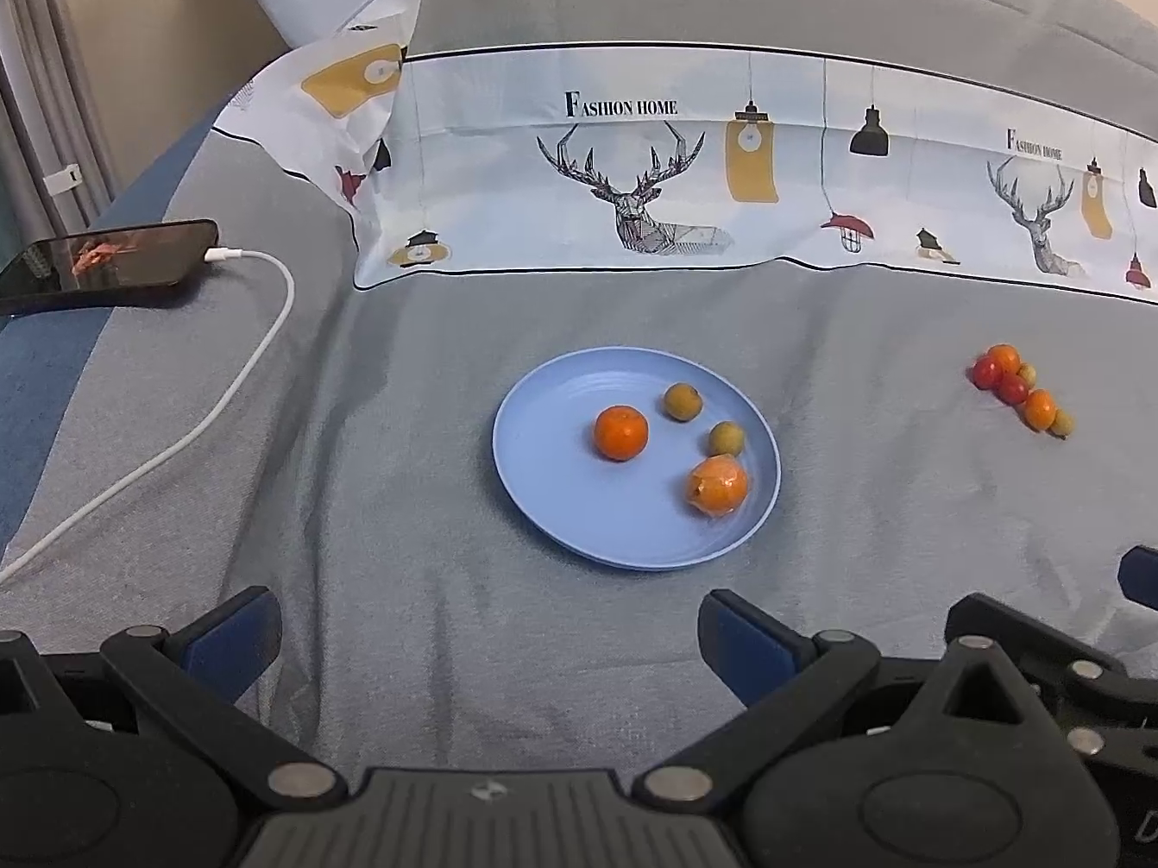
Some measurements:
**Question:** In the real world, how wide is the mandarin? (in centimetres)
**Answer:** about 4.0 cm

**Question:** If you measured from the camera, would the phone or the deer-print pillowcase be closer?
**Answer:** the phone

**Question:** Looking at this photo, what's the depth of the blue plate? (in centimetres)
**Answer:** about 41.9 cm

